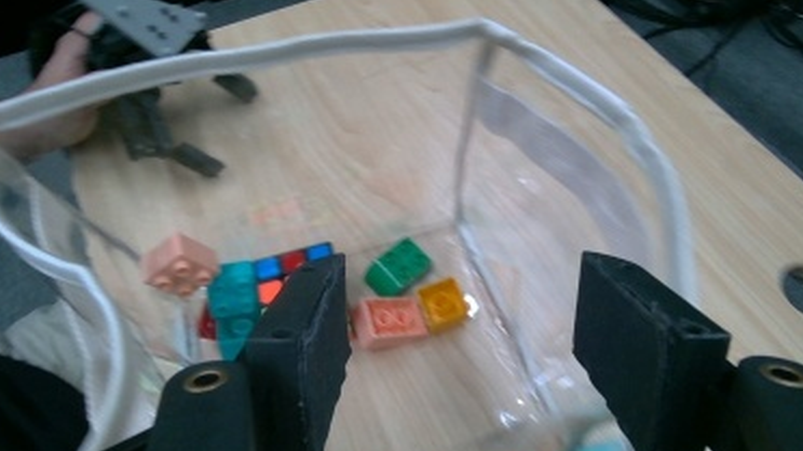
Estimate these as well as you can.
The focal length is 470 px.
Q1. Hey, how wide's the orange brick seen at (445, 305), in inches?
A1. About 1.3 inches.

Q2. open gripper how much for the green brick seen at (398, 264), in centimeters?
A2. About 4.9 centimeters.

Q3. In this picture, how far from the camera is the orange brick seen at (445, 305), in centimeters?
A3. About 35.0 centimeters.

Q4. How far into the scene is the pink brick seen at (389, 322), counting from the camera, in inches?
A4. About 13.4 inches.

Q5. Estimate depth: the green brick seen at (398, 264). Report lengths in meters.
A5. About 0.364 meters.

